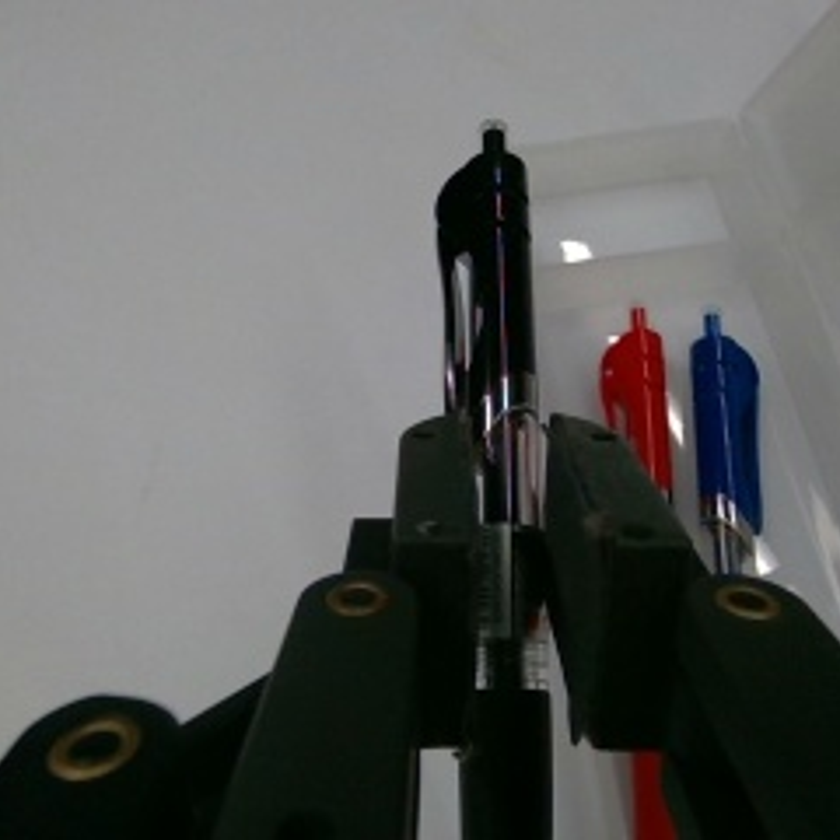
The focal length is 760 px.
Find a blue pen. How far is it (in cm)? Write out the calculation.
Pixel: (726, 376)
Opposite edges: (696, 443), (752, 441)
Apparent size = √((752 - 696)² + (443 - 441)²) = 56 px
Actual size ≈ 1.3 cm
Depth = focal length · actual size / apparent size = 760 · 1.3 / 56 = 17.6 cm
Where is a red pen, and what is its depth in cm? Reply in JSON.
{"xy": [635, 369], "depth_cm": 18.8}
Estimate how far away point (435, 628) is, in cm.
7.2
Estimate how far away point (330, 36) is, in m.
0.269
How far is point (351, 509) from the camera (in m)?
0.190
